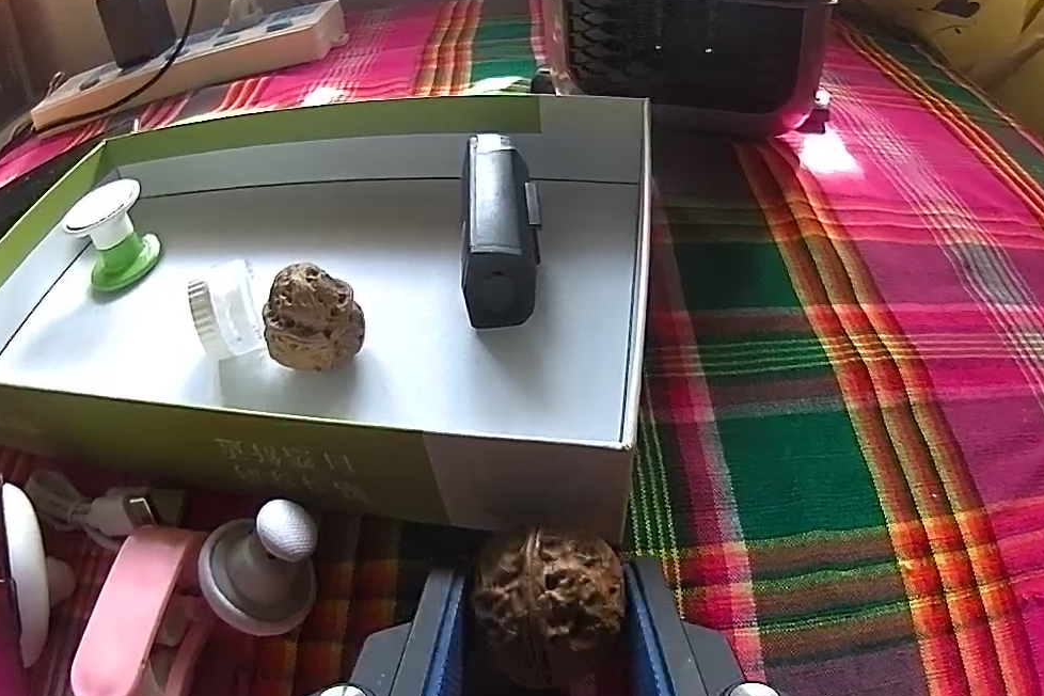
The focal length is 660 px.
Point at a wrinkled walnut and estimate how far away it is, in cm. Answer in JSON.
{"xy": [546, 588], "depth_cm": 10.6}
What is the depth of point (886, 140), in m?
0.265
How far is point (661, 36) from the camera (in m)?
0.222
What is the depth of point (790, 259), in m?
0.202
